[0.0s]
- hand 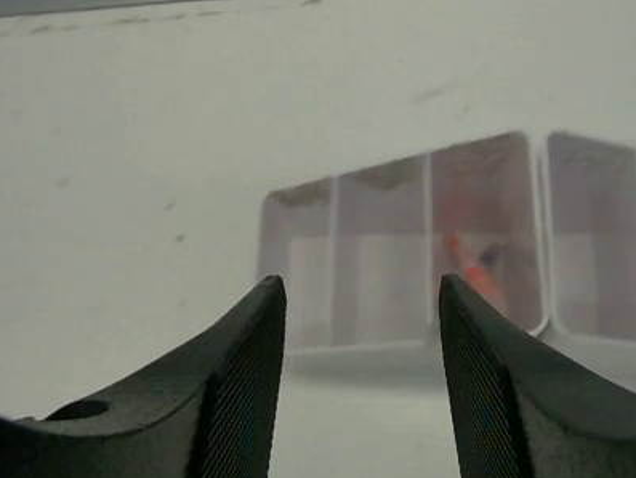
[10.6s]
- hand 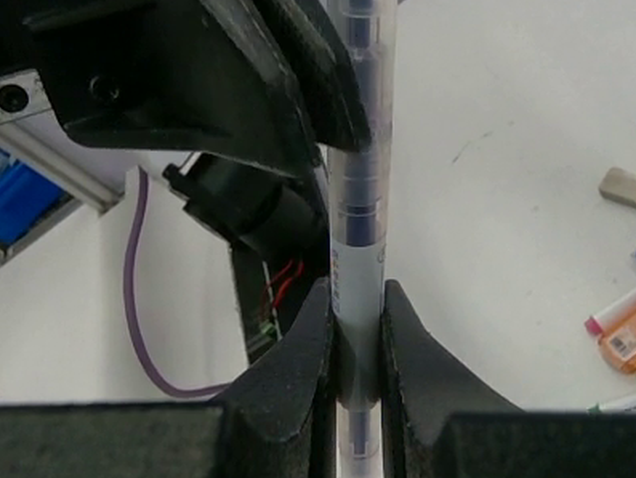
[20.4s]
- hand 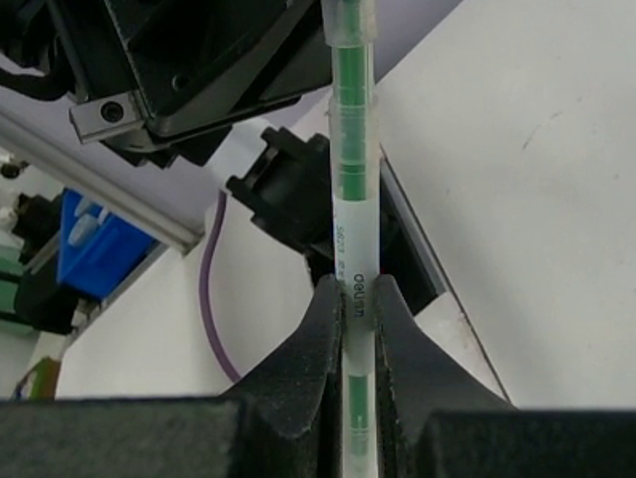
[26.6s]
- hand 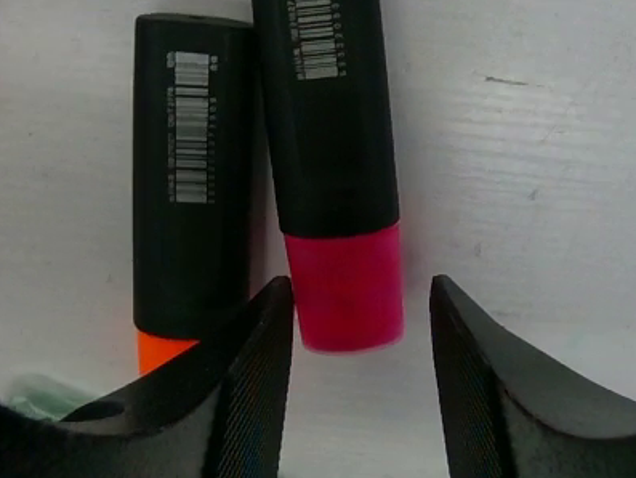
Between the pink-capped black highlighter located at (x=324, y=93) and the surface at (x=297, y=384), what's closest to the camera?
The pink-capped black highlighter located at (x=324, y=93)
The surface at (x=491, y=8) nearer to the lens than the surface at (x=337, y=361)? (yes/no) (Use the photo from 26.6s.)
Yes
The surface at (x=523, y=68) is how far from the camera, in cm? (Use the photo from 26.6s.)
13.6 centimeters
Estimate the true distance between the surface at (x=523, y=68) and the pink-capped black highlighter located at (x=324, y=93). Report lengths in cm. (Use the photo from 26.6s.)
4.7 centimeters
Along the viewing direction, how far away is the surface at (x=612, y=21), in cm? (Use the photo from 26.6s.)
13.0 centimeters
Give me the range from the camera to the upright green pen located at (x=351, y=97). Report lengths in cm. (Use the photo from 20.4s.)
11.7 centimeters
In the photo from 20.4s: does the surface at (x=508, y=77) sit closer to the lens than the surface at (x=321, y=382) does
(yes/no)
No
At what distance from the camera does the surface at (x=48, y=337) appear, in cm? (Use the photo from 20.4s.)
278.7 centimeters
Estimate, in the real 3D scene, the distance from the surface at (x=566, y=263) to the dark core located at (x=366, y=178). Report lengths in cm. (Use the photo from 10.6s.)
36.2 centimeters
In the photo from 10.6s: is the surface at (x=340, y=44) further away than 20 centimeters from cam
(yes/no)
No
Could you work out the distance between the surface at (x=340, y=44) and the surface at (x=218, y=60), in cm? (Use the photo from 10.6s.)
2.3 centimeters
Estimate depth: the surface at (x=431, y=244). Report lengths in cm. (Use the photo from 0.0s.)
29.6 centimeters
